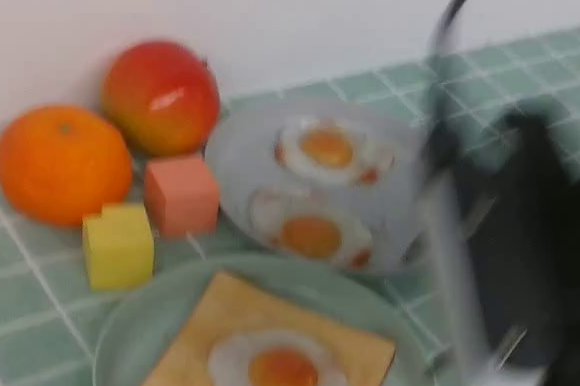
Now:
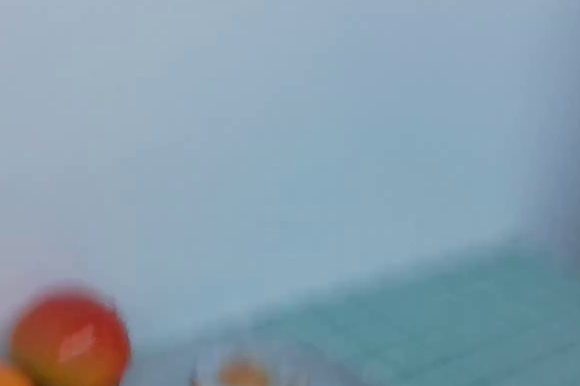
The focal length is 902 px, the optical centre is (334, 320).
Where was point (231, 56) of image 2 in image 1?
out of view
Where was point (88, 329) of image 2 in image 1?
[178, 87]
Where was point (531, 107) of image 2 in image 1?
out of view
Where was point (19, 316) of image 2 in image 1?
[112, 60]
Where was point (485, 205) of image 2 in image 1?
out of view
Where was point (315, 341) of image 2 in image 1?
[405, 112]
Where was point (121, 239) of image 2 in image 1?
out of view
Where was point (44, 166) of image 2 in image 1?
out of view
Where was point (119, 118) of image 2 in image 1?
out of view
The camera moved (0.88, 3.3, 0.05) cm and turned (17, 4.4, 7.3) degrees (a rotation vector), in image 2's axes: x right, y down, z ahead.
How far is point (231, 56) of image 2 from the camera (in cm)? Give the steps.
Same point in image 1: out of view, so can't triangulate
Estimated depth ≈ 62.5 cm
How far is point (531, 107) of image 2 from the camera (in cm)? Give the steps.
Same point in image 1: out of view, so can't triangulate
Estimated depth ≈ 88.9 cm
